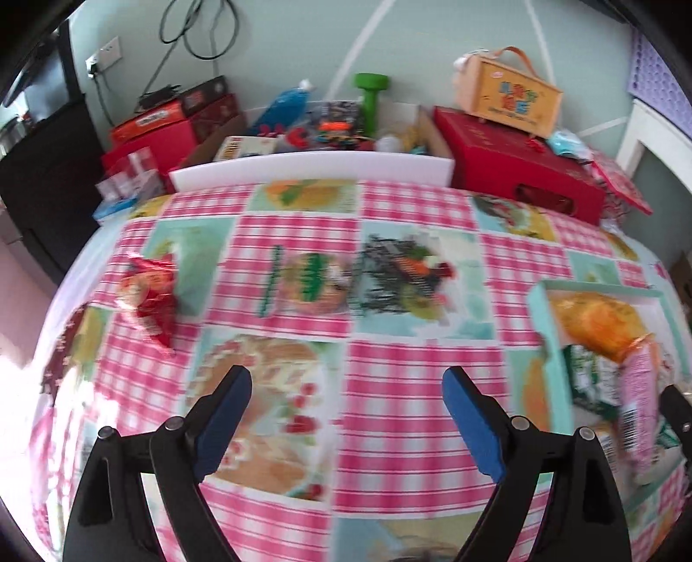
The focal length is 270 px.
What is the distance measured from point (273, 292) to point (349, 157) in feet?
0.66

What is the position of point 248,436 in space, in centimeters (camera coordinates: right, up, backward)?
(-6.5, -9.4, -15.3)

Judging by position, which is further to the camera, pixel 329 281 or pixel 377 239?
pixel 377 239

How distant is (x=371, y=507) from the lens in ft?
0.41

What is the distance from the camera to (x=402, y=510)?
0.12m

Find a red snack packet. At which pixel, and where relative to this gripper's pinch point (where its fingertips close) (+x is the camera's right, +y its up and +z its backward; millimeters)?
(149,298), offset (-150, 34, -34)

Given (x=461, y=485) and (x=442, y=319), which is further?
(x=442, y=319)

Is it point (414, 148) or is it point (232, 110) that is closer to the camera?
point (414, 148)

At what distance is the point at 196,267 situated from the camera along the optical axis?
0.757 feet

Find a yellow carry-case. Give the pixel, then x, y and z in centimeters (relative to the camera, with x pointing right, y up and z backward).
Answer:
[508,102], at (31.7, 37.8, -33.5)

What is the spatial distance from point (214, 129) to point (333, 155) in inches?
13.29

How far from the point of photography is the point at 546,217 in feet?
0.86

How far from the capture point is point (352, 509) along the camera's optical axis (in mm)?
126

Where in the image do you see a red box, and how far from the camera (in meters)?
[519,177], 0.321 meters

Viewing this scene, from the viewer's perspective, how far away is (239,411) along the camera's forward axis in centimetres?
9.5

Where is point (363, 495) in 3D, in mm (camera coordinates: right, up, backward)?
(12, -123, -132)

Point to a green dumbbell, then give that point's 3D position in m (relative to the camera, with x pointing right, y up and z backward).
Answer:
(370, 104), at (0.052, 0.395, -0.438)

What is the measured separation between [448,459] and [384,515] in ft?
0.18

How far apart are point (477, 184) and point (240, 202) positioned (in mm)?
330

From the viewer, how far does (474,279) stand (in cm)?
22.1

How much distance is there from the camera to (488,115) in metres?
0.37
